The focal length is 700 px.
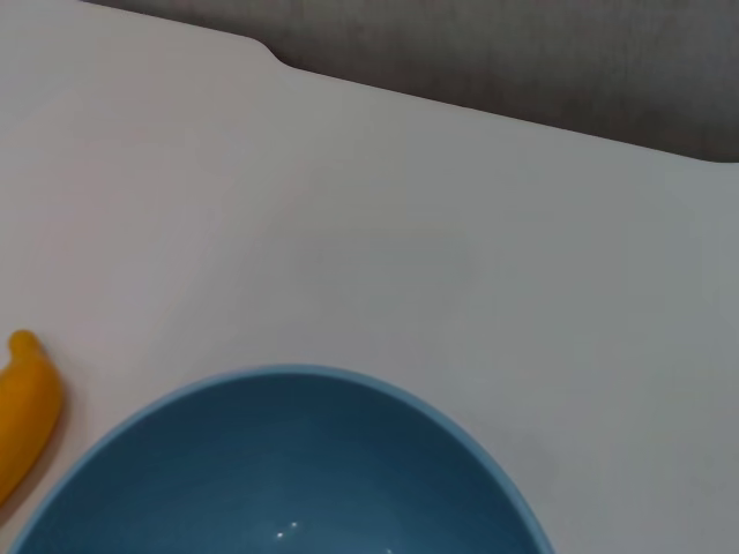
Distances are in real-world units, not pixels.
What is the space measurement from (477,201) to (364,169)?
0.241 ft

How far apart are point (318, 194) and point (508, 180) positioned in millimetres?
114

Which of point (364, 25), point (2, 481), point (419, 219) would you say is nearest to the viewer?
point (2, 481)

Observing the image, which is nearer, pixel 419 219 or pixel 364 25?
pixel 419 219

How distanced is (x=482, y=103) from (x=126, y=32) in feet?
0.897

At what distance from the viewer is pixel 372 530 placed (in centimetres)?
26.9

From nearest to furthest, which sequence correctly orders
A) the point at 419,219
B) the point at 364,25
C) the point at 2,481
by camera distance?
the point at 2,481, the point at 419,219, the point at 364,25

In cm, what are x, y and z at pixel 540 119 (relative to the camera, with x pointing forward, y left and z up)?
(49.8, -11.6, 11.3)

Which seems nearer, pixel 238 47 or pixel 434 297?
pixel 434 297

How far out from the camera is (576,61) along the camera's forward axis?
0.456 metres

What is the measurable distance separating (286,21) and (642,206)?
0.955 feet

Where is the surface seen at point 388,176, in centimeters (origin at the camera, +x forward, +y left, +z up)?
(42.4, -0.7, 6.2)

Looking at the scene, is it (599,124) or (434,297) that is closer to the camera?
(434,297)

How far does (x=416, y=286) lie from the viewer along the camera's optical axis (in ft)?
1.220

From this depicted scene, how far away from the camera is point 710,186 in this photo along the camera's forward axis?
0.400m

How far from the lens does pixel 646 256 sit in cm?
37.3

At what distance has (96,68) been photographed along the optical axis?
510 millimetres

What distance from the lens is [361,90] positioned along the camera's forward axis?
1.562ft

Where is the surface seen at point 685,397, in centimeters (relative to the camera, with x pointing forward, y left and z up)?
(32.5, -14.2, -5.5)

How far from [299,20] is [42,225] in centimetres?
23.4

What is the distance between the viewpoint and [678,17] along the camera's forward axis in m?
0.410

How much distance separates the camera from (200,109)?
473 mm

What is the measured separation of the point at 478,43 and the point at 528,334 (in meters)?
0.223
